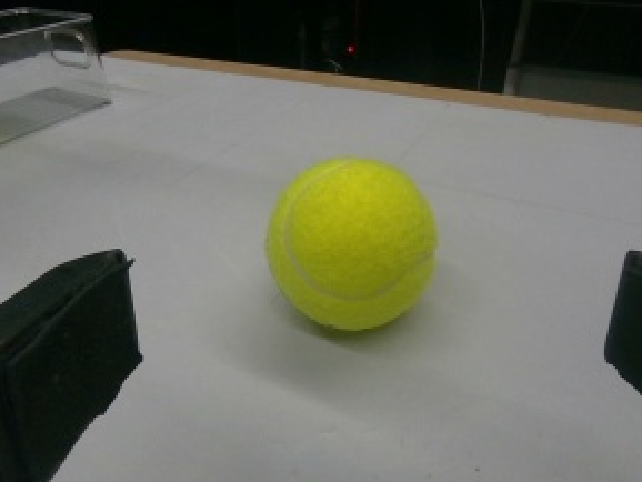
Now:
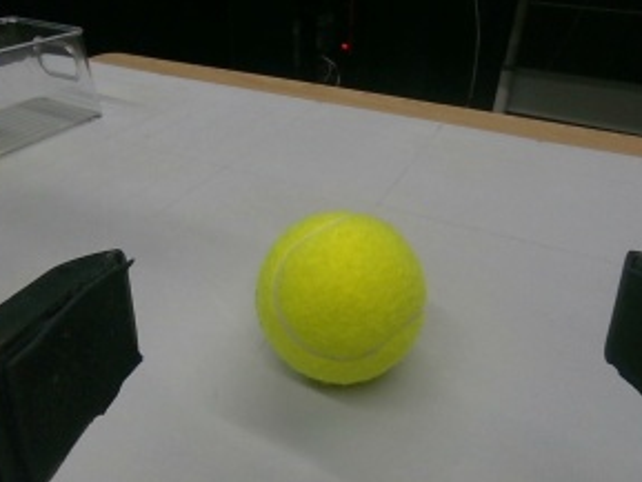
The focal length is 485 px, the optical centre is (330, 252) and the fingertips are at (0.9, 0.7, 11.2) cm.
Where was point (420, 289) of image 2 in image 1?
[431, 231]
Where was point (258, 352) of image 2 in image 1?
[269, 307]
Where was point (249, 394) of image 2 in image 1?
[261, 343]
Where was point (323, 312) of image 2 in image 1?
[334, 248]
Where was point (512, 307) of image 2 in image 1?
[524, 264]
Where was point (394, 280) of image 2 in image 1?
[404, 218]
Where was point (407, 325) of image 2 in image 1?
[419, 264]
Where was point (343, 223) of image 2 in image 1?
[352, 164]
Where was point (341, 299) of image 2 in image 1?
[352, 234]
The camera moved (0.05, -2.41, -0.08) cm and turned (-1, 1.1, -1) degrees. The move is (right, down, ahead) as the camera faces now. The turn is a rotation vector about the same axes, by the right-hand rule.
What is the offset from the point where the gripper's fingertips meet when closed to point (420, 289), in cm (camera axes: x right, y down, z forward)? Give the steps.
Same point in image 1: (431, 231)
Lens distortion: small
Without the rotation = (431, 231) rotated by (1, -1.1, 1) degrees = (422, 224)
Shift in y = 224 - 289 = -65 px
Pixels from centre = 224 - 252 = -28 px
Depth = (focal length × move down - pixels from centre × move ahead) / shift = (485 × (-2.41) - (-28) × (-0.08)) / (-65) = (-1168.85 - 2.24) / (-65) = -1171.09 / (-65) = 18.0 cm
Right of the camera = (x - centre x) × depth / focal length = (420 - 330) × 18.0 / 485 = 3.3 cm
Down from the camera = (y - centre y) × depth / focal length = (289 - 252) × 18.0 / 485 = 1.4 cm
Offset = (right, down, depth) - fingertips = (3.3, 1.4, 18.0) - (0.9, 0.7, 11.2) = (2.4, 0.7, 6.8) cm
Between the fingers? no
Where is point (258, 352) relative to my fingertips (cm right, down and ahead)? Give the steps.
Same point in image 1: (269, 307)
Lens distortion: small
Without the rotation = (269, 307) rotated by (1, -1.1, 1) degrees = (259, 297)
Shift in y = 297 - 352 = -55 px
Pixels from centre = 297 - 252 = 45 px
Depth = (focal length × move down - pixels from centre × move ahead) / shift = (485 × (-2.41) - 45 × (-0.08)) / (-55) = (-1168.85 - (-3.6)) / (-55) = -1165.25 / (-55) = 21.2 cm
Right of the camera = (x - centre x) × depth / focal length = (258 - 330) × 21.2 / 485 = -3.1 cm
Down from the camera = (y - centre y) × depth / focal length = (352 - 252) × 21.2 / 485 = 4.4 cm
Offset = (right, down, depth) - fingertips = (-3.1, 4.4, 21.2) - (0.9, 0.7, 11.2) = (-4.0, 3.7, 10.0) cm
Between the fingers? no
